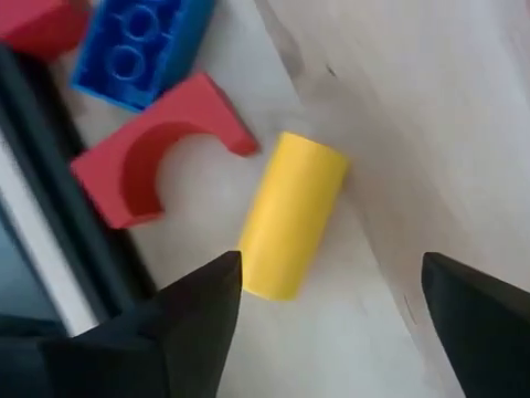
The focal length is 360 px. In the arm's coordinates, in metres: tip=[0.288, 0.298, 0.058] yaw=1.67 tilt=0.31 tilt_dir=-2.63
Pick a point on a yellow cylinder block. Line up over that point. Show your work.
Yellow cylinder block: at (301, 182)
Where the gripper would land: (336, 237)
Error right in the image ≈ -0.012 m
Error up in the image ≈ 0.024 m
Image right, in the arm's axes = (cos(yaw), sin(yaw)) = (cos(1.67), sin(1.67)) = (-0.099, 0.995)
Image up, in the arm's axes = (-sin(yaw), cos(yaw)) = (-0.995, -0.099)
Move = error right · image right + error up · image up = -0.012 · (-0.099, 0.995) + 0.024 · (-0.995, -0.099) = (-0.023, -0.014) m
Target = tip + move = (0.288, 0.298) + (-0.023, -0.014) = (0.265, 0.284) m
Distance to move = √((-0.023)² + (-0.014)²) = 0.027 m
Lined up to begin with (within 0.02 m)? 0.027 ≥ 0.02, so no
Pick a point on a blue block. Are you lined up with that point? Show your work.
Blue block: at (145, 37)
Where the gripper would land: (336, 237)
Error right in the image ≈ -0.074 m
Error up in the image ≈ 0.082 m
Image right, in the arm's axes = (cos(yaw), sin(yaw)) = (cos(1.67), sin(1.67)) = (-0.099, 0.995)
Image up, in the arm's axes = (-sin(yaw), cos(yaw)) = (-0.995, -0.099)
Move = error right · image right + error up · image up = -0.074 · (-0.099, 0.995) + 0.082 · (-0.995, -0.099) = (-0.074, -0.082) m
Target = tip + move = (0.288, 0.298) + (-0.074, -0.082) = (0.214, 0.216) m
Distance to move = √((-0.074)² + (-0.082)²) = 0.110 m
Lined up (within 0.02 m)? 0.110 ≥ 0.02, so no
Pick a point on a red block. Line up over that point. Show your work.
Red block: at (115, 169)
Where the gripper would land: (336, 237)
Error right in the image ≈ -0.080 m
Error up in the image ≈ 0.030 m
Image right, in the arm's axes = (cos(yaw), sin(yaw)) = (cos(1.67), sin(1.67)) = (-0.099, 0.995)
Image up, in the arm's axes = (-sin(yaw), cos(yaw)) = (-0.995, -0.099)
Move = error right · image right + error up · image up = -0.080 · (-0.099, 0.995) + 0.030 · (-0.995, -0.099) = (-0.022, -0.083) m
Target = tip + move = (0.288, 0.298) + (-0.022, -0.083) = (0.266, 0.215) m
Distance to move = √((-0.022)² + (-0.083)²) = 0.086 m
Lined up to begin with (within 0.02 m)? 0.086 ≥ 0.02, so no
